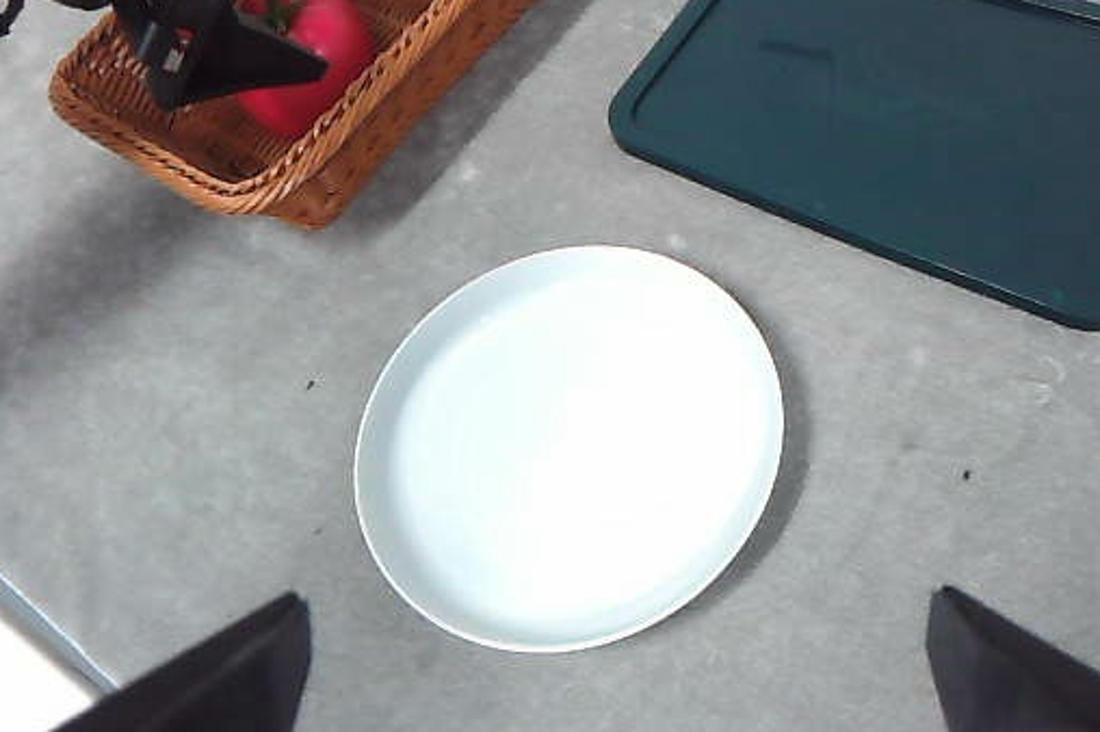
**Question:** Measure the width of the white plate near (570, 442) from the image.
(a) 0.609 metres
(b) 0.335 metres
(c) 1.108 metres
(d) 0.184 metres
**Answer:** d

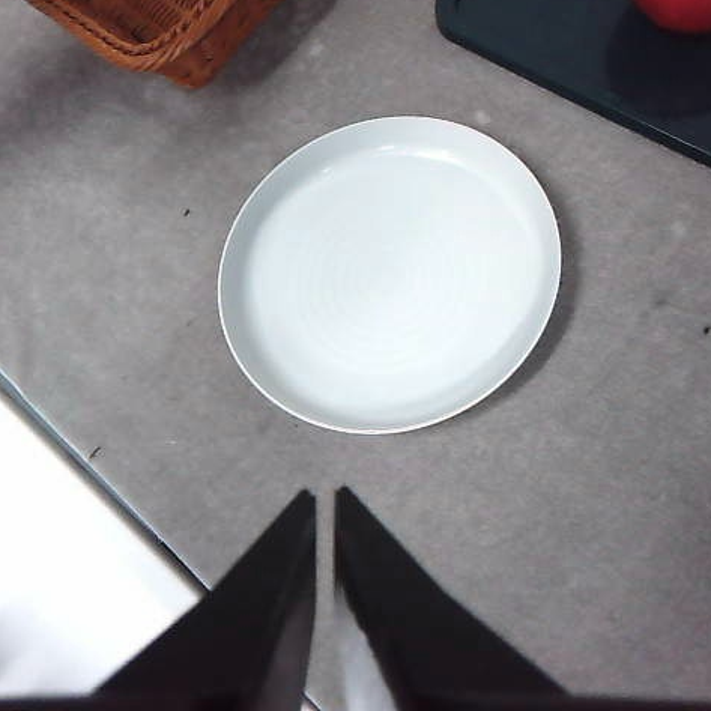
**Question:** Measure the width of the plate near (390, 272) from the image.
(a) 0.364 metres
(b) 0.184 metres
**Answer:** b

